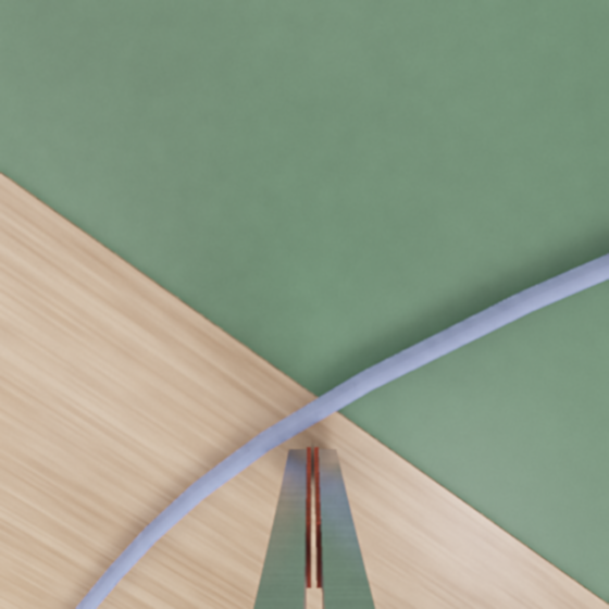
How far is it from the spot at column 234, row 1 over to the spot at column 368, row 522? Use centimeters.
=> 13.5 centimeters
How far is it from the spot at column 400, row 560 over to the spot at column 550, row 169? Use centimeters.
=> 11.4 centimeters
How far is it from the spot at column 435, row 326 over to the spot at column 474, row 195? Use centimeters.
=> 3.3 centimeters
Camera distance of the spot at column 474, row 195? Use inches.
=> 3.4 inches
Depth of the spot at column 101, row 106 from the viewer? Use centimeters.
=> 8.5 centimeters
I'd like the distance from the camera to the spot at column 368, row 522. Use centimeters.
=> 11.0 centimeters
